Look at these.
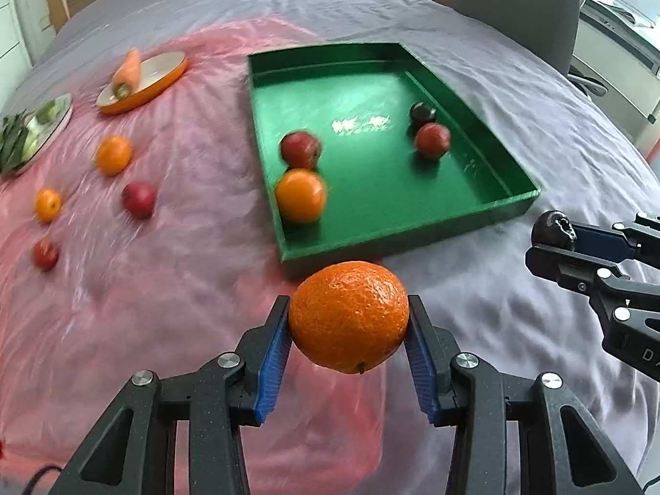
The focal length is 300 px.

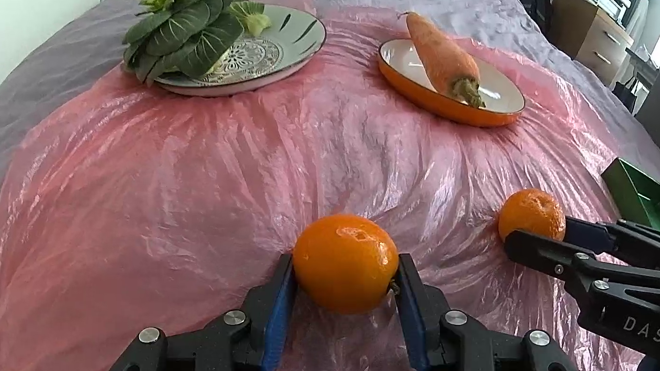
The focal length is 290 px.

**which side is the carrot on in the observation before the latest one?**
Left

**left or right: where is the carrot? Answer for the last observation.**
Right

